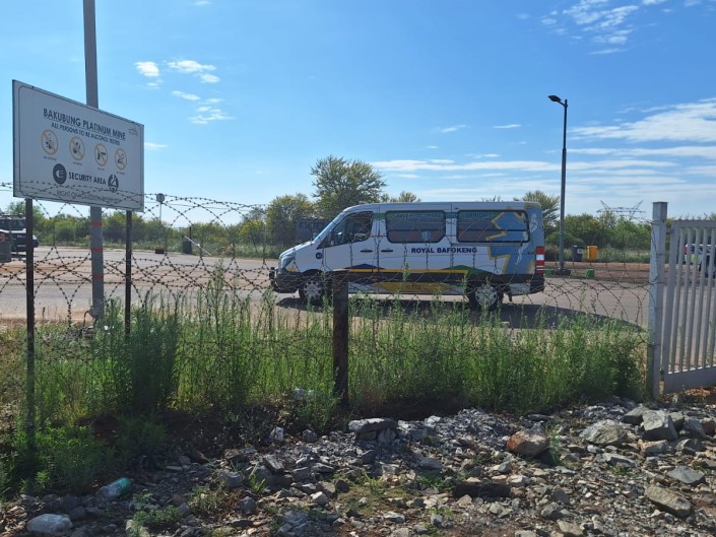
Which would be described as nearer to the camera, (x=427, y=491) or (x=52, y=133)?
(x=427, y=491)

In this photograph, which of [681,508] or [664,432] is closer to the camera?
[681,508]

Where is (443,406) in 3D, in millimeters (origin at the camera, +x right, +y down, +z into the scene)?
(790, 1287, 6171)

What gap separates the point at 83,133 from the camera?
6.65 metres

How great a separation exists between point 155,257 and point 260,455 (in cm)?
2779

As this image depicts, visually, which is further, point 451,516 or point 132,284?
point 132,284

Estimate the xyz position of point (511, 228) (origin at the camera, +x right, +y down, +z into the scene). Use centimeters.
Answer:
(327, -85, 1424)

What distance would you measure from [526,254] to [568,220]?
31.5 m

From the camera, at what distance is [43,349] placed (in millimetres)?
5217

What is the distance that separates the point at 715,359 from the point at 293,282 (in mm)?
4805

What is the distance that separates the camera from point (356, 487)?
452cm

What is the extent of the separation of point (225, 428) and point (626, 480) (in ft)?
9.86

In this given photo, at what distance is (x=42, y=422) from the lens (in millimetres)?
4752

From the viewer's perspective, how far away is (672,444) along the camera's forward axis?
18.3ft

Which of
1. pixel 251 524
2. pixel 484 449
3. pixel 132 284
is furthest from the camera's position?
pixel 132 284

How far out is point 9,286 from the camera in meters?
18.2

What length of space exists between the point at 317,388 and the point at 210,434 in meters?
1.04

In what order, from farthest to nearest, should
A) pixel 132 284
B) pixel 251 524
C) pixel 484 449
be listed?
pixel 132 284
pixel 484 449
pixel 251 524

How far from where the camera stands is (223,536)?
3.76 meters

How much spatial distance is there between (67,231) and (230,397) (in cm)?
547

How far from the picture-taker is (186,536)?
3.73m

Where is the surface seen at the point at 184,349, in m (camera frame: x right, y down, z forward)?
(-1.48, 0.69, 5.54)

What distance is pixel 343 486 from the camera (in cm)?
449
